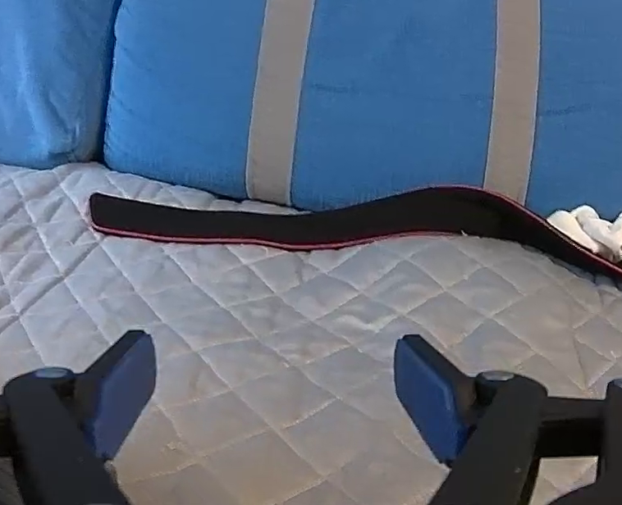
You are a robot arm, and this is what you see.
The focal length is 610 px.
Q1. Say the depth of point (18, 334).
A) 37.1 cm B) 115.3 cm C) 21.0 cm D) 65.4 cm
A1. A)

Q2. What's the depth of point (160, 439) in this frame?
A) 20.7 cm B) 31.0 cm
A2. B)

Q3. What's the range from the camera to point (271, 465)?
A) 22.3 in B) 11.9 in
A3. B)

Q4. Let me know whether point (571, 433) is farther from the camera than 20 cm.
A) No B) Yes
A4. A)

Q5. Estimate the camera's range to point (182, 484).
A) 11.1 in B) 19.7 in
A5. A)

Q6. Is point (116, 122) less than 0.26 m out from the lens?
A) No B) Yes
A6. A)

